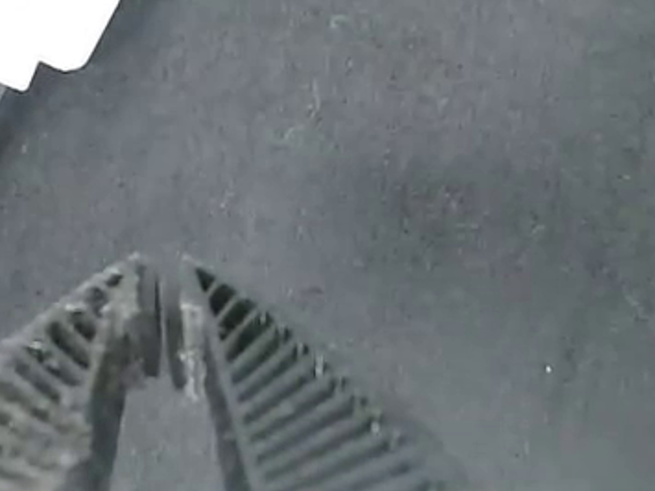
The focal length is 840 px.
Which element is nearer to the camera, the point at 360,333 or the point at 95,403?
the point at 95,403

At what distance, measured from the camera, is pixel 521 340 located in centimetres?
19.3

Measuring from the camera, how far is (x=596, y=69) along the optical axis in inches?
7.41

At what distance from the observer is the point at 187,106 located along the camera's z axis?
0.581 ft

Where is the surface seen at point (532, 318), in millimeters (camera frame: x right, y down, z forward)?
(44, 16, 193)

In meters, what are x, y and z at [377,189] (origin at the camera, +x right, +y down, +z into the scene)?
(0.011, -0.012, 0.185)

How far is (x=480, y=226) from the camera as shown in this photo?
0.620 ft

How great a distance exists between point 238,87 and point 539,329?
0.084m

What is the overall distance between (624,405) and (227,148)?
104 mm

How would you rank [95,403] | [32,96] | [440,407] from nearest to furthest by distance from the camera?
[95,403] < [32,96] < [440,407]

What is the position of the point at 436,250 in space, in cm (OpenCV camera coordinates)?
(2.4, 0.1, 18.8)

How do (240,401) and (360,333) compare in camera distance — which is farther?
(360,333)

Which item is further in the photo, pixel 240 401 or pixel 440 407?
pixel 440 407

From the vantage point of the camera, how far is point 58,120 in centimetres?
17.4

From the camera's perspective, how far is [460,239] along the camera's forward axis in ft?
0.619

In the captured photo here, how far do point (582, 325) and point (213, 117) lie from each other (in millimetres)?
93

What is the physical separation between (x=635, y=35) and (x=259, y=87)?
82 mm

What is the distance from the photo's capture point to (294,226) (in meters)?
0.183

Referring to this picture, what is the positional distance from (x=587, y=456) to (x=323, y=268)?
0.235ft

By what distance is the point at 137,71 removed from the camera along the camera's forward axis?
0.175 meters

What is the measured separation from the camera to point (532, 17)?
185 millimetres

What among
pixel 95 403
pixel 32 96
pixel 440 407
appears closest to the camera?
pixel 95 403

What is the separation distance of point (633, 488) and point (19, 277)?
0.143 meters
